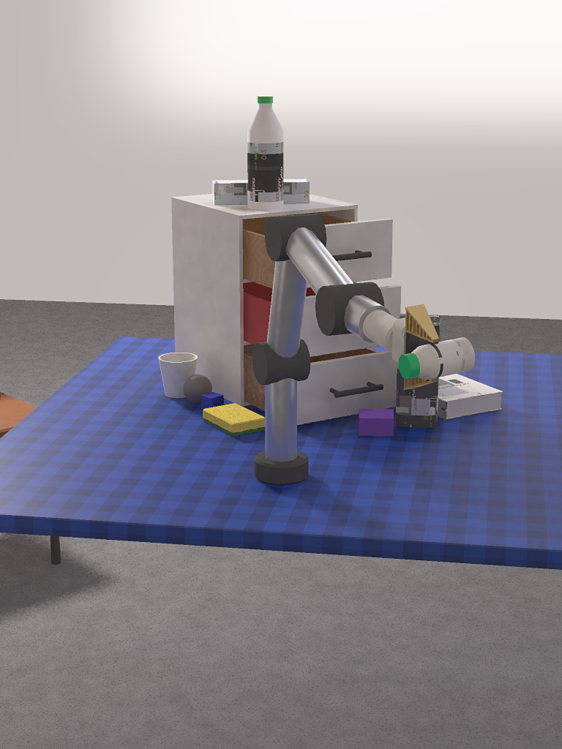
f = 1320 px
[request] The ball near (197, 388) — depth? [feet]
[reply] The distance between the lens and the ball near (197, 388) is 8.4ft.
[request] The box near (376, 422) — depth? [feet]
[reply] The distance between the lens and the box near (376, 422) is 7.8ft.
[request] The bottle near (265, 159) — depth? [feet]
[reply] The distance between the lens and the bottle near (265, 159) is 8.2ft.
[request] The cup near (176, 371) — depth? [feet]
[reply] The distance between the lens and the cup near (176, 371) is 8.5ft.
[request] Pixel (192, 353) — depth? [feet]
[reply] The distance between the lens and pixel (192, 353) is 8.7ft.
